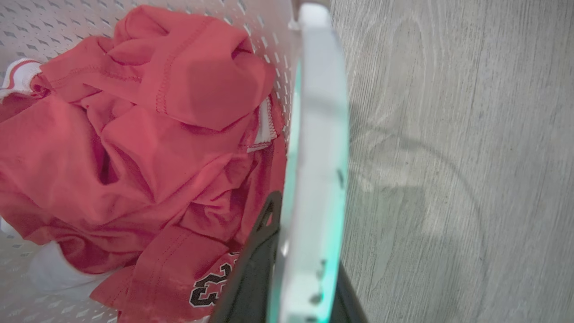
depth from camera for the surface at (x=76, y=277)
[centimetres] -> 14.8 cm.
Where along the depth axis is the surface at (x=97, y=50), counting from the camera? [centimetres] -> 14.2 cm.
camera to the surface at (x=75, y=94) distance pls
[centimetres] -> 14.4 cm.
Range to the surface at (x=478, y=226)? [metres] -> 0.203 m.
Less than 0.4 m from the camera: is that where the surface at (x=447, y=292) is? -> Yep.
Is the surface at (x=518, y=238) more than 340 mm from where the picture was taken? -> Nope.
